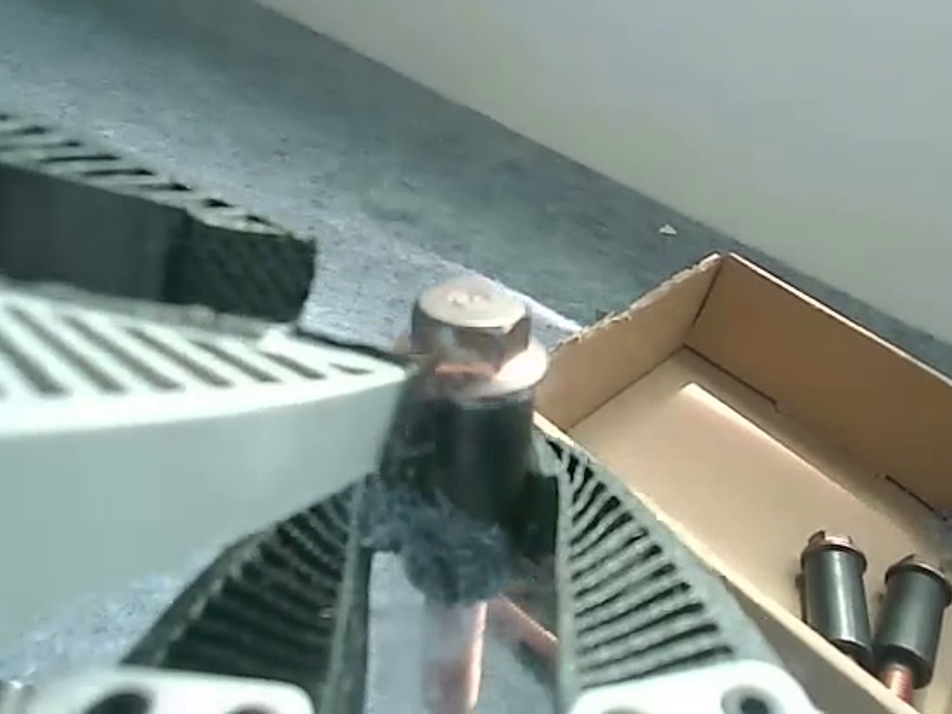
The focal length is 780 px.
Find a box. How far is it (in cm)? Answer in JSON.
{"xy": [761, 419], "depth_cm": 33.0}
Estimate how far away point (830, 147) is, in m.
0.419
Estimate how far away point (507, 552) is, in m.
0.108
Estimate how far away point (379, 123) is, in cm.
48.5
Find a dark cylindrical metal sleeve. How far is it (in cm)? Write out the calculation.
Position in the image: (833, 566)
Endpoints: (804, 601), (864, 597)
Span in pixels = sqrt((864 - 804)**2 + (601 - 597)**2) = 60 px
True span ~ 1.8 cm
Depth = focal length * true span / span in pixels = 780 * 1.8 / 60 = 23.4 cm
